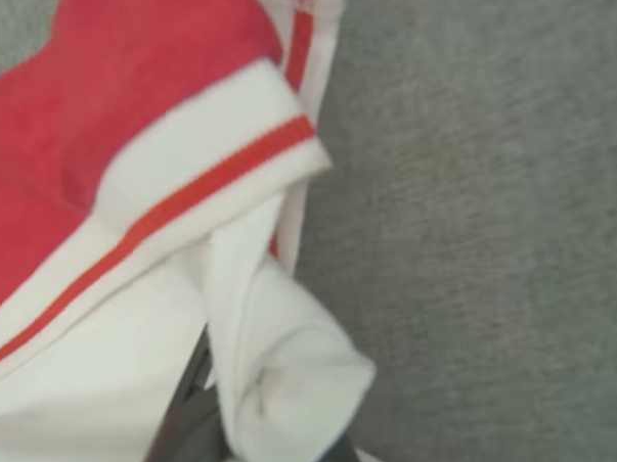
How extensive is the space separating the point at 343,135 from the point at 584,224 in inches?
1.95

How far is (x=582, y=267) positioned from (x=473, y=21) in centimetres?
5.2

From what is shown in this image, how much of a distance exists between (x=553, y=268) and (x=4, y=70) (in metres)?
0.148

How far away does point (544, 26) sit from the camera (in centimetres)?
10.5

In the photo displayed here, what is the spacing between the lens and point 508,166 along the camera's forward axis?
0.106 meters

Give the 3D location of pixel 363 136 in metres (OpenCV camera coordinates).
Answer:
(0.011, -0.020, 0.113)

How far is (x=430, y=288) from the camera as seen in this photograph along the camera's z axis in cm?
10.9

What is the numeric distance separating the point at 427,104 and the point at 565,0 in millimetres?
30

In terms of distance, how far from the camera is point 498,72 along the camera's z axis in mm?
107

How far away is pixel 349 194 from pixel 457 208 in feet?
0.072

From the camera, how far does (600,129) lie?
10.3cm

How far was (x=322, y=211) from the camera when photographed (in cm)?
11.5

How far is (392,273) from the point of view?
111 millimetres

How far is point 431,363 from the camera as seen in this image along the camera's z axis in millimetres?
109

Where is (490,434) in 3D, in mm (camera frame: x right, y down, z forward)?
(37, 42, 107)

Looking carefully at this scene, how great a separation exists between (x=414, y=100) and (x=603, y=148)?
35 mm

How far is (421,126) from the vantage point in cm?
11.0

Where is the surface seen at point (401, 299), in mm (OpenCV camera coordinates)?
(20, 15, 111)
